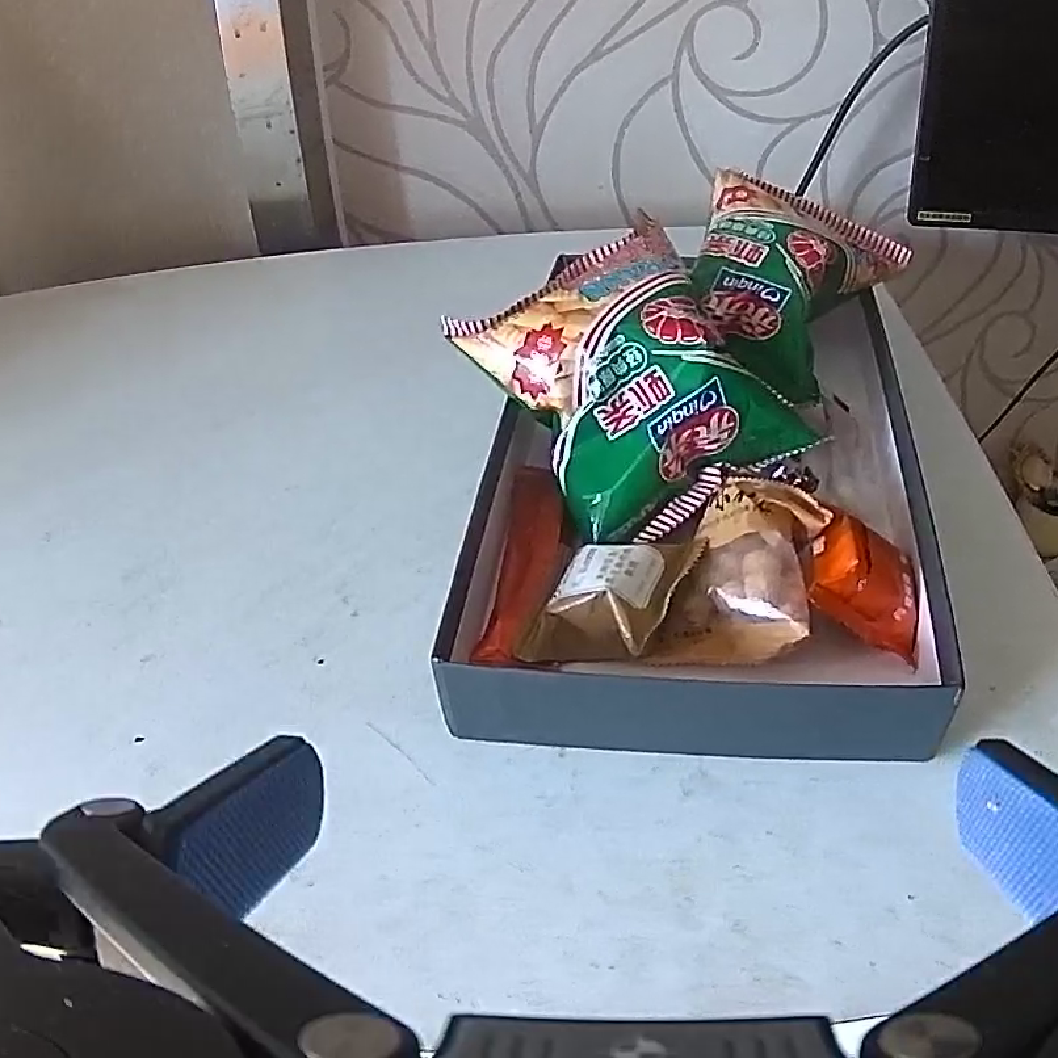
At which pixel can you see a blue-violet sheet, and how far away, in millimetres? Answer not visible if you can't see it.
not visible
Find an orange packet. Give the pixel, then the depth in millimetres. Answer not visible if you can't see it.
<860, 575>, 342mm
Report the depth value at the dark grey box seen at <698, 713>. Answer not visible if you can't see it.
That's 314mm.
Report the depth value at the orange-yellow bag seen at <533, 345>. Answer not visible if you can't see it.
About 386mm.
